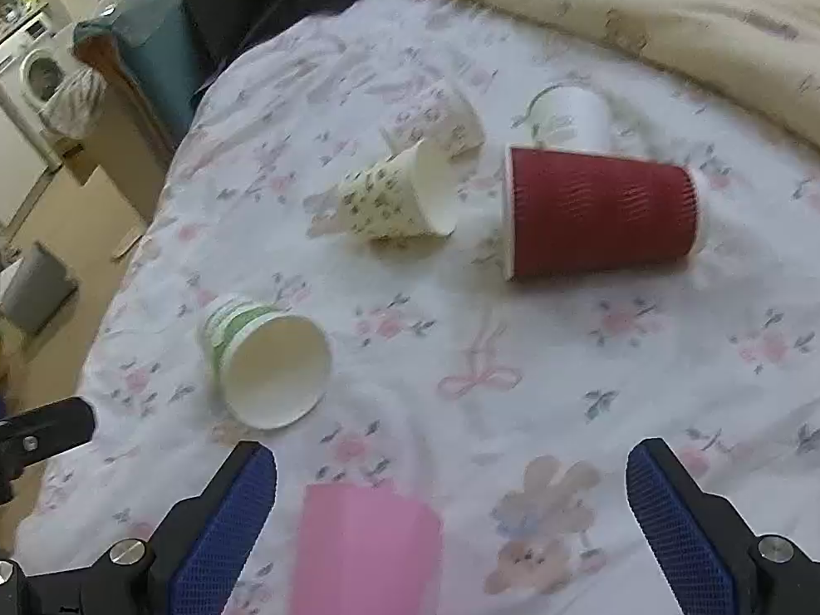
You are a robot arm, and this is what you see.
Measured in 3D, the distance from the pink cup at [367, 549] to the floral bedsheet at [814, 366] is 0.26 m.
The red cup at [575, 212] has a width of 0.07 m.
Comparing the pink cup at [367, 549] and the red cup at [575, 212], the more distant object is the red cup.
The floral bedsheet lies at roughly 0.24 m from the camera.
